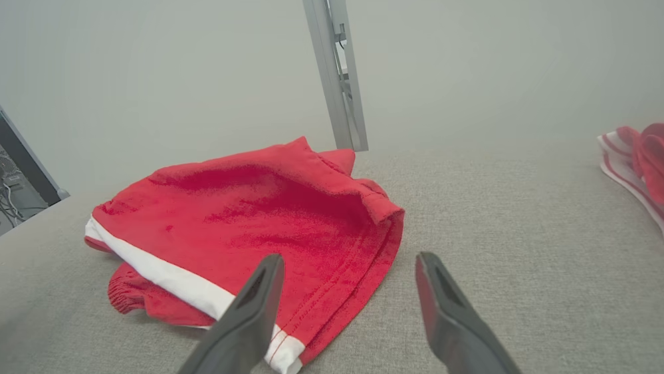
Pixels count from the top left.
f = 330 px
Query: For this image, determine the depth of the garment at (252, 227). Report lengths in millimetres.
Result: 249 millimetres.
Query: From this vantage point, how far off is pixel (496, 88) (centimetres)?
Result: 62.1 centimetres.
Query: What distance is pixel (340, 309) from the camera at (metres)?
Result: 0.192 metres.
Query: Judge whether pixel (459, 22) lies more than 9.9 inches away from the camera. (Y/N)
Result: Y.
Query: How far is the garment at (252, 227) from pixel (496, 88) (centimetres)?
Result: 56.2 centimetres.
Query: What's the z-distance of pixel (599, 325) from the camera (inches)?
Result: 6.0 inches.
